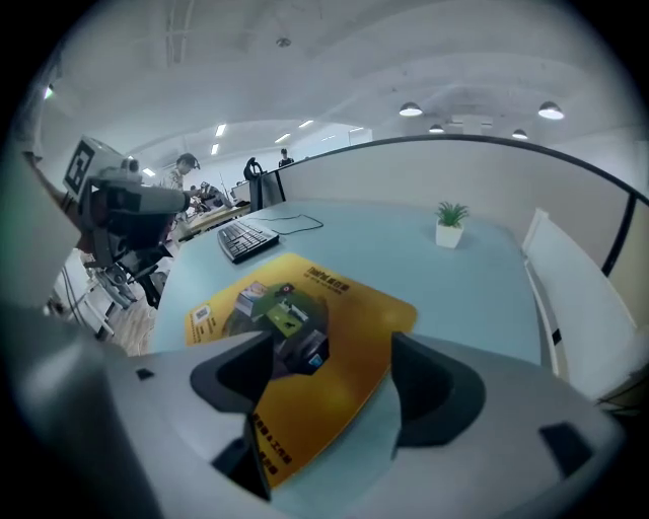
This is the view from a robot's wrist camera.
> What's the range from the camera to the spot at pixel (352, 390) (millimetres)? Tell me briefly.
Roughly 109 mm.
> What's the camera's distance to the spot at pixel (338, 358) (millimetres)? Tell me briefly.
Estimated at 138 mm.
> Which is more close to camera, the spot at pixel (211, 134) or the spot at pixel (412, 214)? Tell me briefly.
Closer: the spot at pixel (412, 214)
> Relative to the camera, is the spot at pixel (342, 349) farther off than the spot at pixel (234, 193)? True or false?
false
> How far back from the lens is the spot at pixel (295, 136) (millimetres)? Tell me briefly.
Its depth is about 4576 mm.
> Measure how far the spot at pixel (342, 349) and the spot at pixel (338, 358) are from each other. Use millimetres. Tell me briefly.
Around 11 mm.
